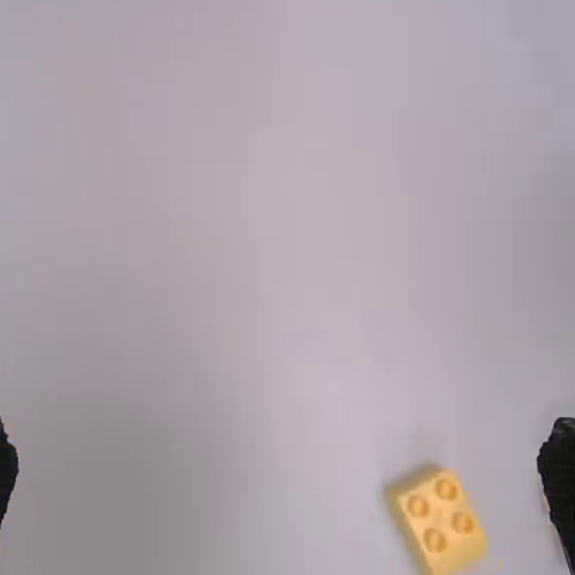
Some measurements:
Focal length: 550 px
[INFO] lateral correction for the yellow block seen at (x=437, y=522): right
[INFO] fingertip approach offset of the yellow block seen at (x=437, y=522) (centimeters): 10.5
